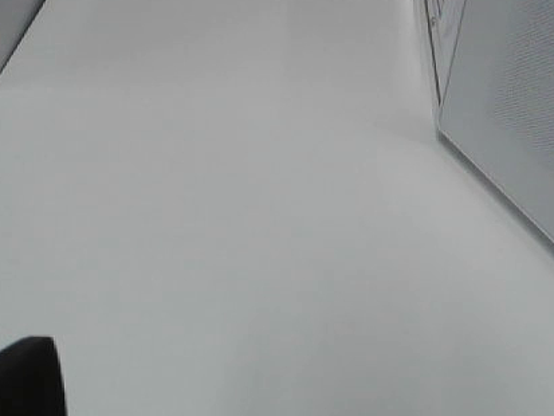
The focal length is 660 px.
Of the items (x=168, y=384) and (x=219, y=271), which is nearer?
(x=168, y=384)

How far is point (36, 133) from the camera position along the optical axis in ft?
1.806

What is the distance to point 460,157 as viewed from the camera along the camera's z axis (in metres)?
0.512

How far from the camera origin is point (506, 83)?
434 millimetres

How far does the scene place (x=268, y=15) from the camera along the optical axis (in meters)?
0.657

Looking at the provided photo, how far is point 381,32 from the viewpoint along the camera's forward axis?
2.061 ft

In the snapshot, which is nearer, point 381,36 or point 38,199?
point 38,199

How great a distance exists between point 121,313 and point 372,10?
0.398m

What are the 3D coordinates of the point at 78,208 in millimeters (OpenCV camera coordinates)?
(-142, 0, 492)

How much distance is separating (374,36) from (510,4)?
0.738 ft

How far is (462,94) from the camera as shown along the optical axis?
1.583 feet

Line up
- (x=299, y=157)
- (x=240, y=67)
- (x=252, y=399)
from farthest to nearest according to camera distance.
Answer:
1. (x=240, y=67)
2. (x=299, y=157)
3. (x=252, y=399)

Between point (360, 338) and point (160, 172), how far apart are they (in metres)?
0.207

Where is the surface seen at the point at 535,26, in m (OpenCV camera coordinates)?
(0.157, -0.111, 0.393)

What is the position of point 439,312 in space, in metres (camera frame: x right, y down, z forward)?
(0.104, 0.066, 0.416)

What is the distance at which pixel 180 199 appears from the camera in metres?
0.494

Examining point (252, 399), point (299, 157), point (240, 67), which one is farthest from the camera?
point (240, 67)

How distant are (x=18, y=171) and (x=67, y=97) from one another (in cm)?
9.0

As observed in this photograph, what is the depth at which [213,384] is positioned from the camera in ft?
1.284

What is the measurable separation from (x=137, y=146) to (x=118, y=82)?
88 mm

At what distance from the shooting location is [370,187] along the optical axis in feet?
1.618

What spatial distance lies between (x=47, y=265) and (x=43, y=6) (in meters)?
0.337

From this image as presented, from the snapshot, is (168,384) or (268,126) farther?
(268,126)
